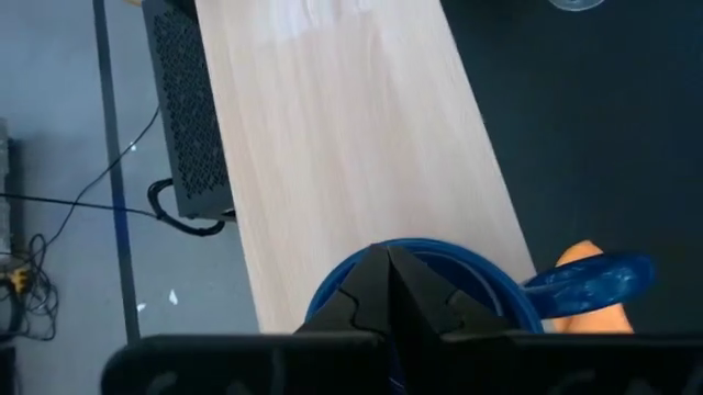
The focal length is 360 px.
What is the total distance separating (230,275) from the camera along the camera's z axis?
1315mm

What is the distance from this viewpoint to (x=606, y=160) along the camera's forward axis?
0.346 meters

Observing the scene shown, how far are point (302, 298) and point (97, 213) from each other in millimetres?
1700

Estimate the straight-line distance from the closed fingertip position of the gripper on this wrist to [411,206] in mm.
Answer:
142

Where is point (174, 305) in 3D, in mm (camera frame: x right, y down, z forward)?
(-700, 407, 1373)

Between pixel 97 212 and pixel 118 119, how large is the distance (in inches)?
16.77

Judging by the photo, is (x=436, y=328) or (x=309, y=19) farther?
(x=309, y=19)

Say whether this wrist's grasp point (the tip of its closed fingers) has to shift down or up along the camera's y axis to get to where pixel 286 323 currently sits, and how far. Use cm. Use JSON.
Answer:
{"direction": "down", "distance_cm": 6.8}

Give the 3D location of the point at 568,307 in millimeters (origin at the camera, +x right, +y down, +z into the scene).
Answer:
(92, 46, 152)

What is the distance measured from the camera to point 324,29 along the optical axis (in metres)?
0.284

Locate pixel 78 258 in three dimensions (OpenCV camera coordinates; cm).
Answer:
(-121.6, 25.4, 155.1)

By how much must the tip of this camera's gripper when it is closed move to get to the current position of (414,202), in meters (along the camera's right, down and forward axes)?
(0.032, -0.018, 0.138)

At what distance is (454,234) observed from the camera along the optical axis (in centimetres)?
23.6

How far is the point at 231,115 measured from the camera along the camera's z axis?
287 millimetres

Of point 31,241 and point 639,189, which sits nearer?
point 639,189

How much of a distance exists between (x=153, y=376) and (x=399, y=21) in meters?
0.285

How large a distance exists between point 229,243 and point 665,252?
1268mm

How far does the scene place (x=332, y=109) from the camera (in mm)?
271

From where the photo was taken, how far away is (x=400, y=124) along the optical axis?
25.8 cm

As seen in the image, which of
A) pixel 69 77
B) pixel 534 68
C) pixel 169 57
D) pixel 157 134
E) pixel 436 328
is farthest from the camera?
pixel 69 77

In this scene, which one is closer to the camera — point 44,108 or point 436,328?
point 436,328

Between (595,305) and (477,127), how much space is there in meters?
0.132

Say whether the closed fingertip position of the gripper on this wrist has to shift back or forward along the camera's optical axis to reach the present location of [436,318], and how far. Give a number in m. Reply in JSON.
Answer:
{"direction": "back", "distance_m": 0.047}

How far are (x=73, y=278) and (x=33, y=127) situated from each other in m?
0.803

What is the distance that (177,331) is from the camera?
1351 mm

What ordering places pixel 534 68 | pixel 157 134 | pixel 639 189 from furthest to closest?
pixel 157 134
pixel 534 68
pixel 639 189

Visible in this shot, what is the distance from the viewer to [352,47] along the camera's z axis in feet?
0.905
